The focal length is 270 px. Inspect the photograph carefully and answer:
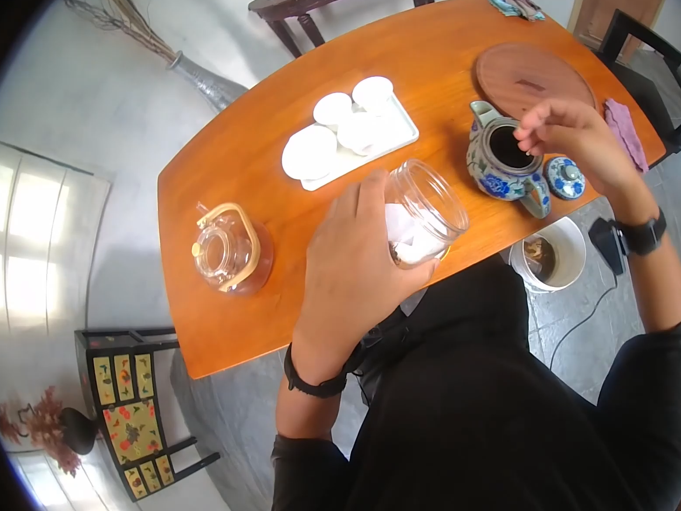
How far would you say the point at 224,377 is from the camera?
1.37m

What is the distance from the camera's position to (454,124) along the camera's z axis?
37.2 centimetres

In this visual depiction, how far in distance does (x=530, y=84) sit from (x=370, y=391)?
28.24 inches

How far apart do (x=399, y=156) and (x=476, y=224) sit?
6.30 inches

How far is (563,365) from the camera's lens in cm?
77.5

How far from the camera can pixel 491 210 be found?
338mm

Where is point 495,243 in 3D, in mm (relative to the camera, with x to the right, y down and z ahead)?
(218, -18, 333)

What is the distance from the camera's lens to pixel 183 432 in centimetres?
145.9

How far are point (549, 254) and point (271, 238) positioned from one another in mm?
1048

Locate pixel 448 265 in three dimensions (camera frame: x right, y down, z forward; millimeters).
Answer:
(150, 14, 353)

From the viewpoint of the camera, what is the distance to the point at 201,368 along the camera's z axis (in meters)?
0.50

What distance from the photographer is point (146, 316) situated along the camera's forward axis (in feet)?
4.00

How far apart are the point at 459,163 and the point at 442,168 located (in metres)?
0.03

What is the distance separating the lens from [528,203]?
29.9 centimetres

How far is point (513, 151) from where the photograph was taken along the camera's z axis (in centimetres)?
26.8

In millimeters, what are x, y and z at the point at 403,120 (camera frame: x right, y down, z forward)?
(94, -216, 380)
